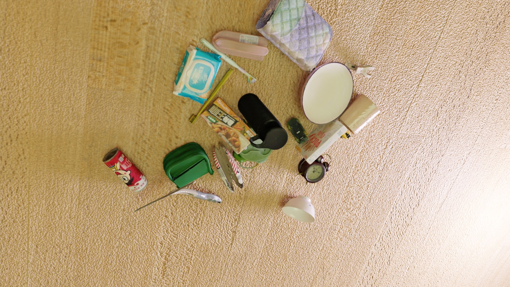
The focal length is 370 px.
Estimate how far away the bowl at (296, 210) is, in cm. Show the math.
Opposite edges: (281, 208), (314, 209)
Actual size across the line of sight ≈ 11.2 cm
Size in pixels = √((314 − 281)² + (209 − 208)²) = 33 px
Depth = focal length × actual size ÷ size in pixels = 370 × 11.2 ÷ 33 = 125.6 cm
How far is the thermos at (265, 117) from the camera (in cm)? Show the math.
Opposite edges: (241, 96), (280, 148)
Actual size across the line of sight ≈ 17.1 cm
Size in pixels = √((280 − 241)² + (148 − 96)²) = 65 px
Depth = focal length × actual size ÷ size in pixels = 370 × 17.1 ÷ 65 = 97.3 cm
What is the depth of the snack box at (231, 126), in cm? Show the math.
Opposite edges: (209, 106), (248, 146)
Actual size across the line of sight ≈ 15.6 cm
Size in pixels = √((248 − 209)² + (146 − 106)²) = 56 px
Depth = focal length × actual size ÷ size in pixels = 370 × 15.6 ÷ 56 = 103.1 cm
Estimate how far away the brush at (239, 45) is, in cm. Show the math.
Opposite edges: (211, 39), (268, 50)
Actual size across the line of sight ≈ 14.9 cm
Size in pixels = √((268 − 211)² + (50 − 39)²) = 58 px
Depth = focal length × actual size ÷ size in pixels = 370 × 14.9 ÷ 58 = 95.1 cm
